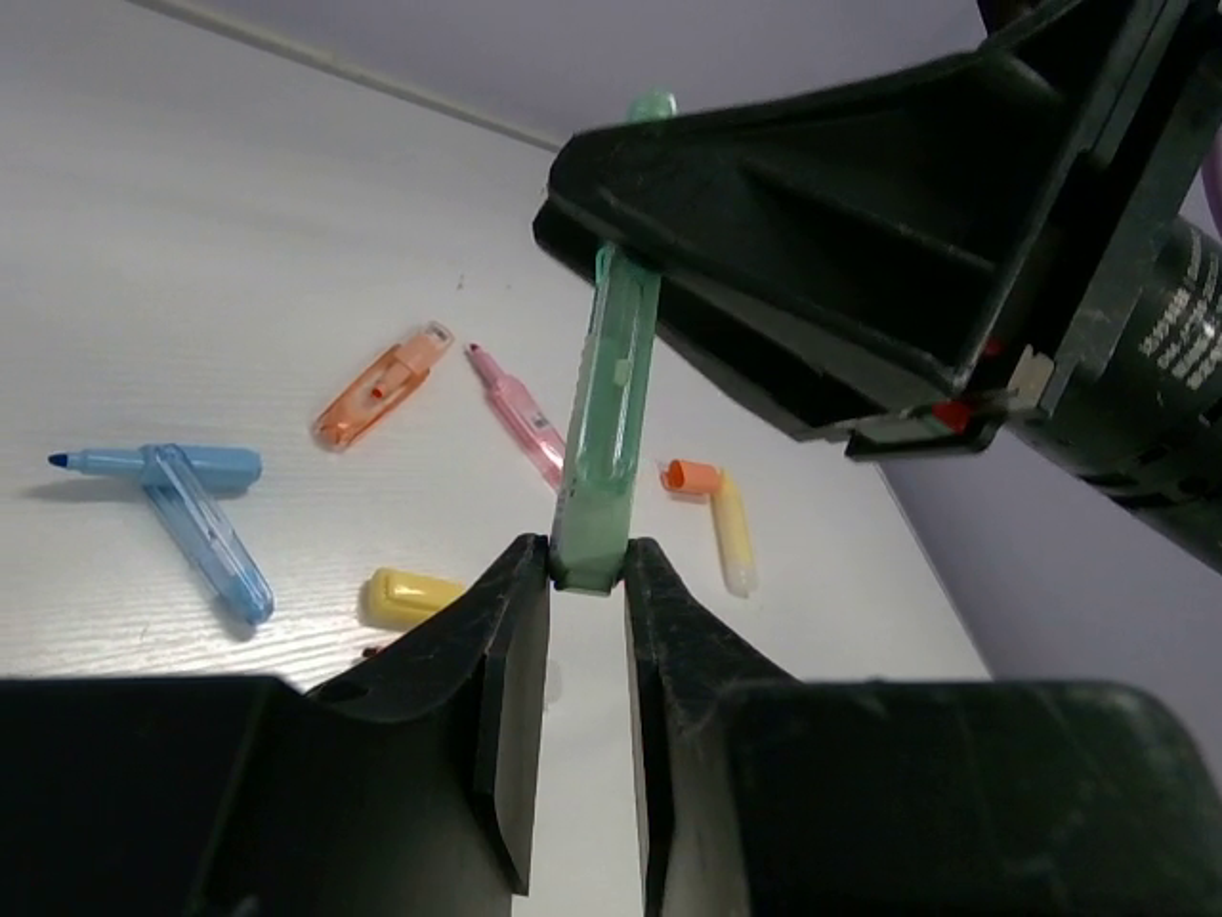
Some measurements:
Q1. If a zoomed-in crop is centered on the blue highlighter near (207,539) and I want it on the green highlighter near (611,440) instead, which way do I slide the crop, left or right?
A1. Right

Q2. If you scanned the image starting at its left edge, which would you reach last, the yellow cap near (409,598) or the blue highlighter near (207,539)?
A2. The yellow cap

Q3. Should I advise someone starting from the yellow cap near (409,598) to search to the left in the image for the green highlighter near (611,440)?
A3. No

